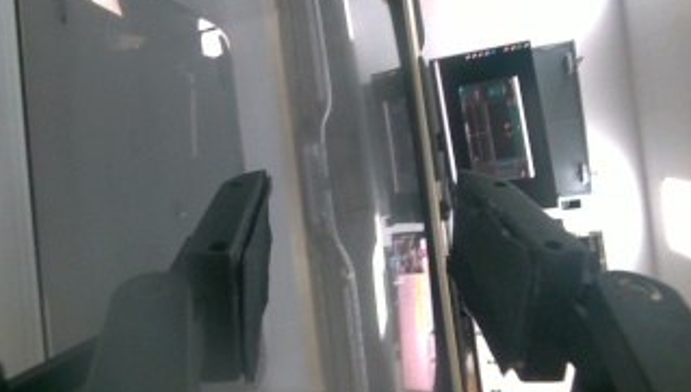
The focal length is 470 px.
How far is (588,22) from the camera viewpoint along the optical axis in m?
3.740

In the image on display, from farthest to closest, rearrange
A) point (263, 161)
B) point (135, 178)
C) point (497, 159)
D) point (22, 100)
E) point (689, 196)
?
1. point (689, 196)
2. point (497, 159)
3. point (263, 161)
4. point (135, 178)
5. point (22, 100)

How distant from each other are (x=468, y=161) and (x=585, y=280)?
1726 mm

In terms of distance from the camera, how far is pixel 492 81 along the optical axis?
1.708 meters

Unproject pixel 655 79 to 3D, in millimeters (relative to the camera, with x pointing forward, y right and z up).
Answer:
(3498, 2248, 855)

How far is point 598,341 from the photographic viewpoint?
0.065 meters

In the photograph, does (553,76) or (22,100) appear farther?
(553,76)

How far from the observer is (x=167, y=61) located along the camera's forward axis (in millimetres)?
229

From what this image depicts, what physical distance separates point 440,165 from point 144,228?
163.3 centimetres

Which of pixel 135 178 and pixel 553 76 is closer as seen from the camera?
pixel 135 178

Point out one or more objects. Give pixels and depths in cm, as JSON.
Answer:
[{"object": "box wall", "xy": [131, 135], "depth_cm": 19.6}]

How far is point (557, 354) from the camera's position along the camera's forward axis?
3.00 inches

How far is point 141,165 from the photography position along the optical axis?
0.201 metres

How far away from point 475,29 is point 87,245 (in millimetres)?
4111

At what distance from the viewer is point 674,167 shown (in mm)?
3445

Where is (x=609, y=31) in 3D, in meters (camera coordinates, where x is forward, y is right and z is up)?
(3.726, 2.061, 1.291)

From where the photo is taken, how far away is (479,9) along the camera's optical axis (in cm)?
383.8

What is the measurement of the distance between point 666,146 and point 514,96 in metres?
2.483
